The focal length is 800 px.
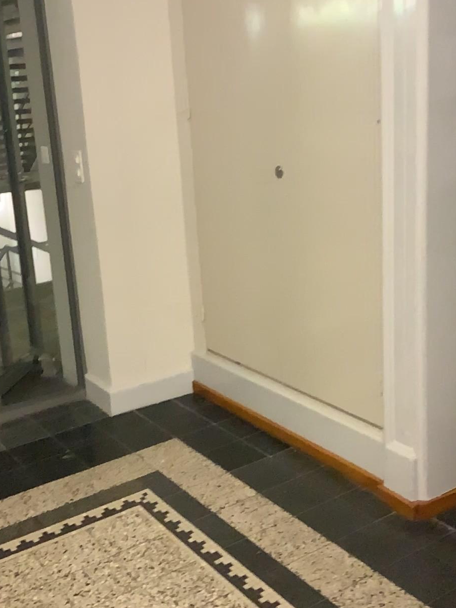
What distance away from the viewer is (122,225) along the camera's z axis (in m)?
3.61

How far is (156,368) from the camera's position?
12.7ft

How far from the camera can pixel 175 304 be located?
3.84 metres

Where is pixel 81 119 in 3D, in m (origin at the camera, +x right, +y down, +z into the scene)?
(-0.63, -0.79, 3.41)

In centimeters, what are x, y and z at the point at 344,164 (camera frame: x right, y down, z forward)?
(41, -48, 277)

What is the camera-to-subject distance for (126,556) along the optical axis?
2.64 m

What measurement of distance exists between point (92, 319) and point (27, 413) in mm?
537

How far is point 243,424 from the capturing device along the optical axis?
3.59m

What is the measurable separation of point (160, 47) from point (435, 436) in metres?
2.03

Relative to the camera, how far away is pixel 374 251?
2742 millimetres

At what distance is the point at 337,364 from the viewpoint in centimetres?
303

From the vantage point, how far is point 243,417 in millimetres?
3640

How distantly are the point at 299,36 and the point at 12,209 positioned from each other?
6.57 feet

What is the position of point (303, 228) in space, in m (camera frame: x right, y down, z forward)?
(0.29, -0.29, 3.04)

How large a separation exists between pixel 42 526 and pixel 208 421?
1.01 m

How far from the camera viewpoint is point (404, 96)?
8.00ft
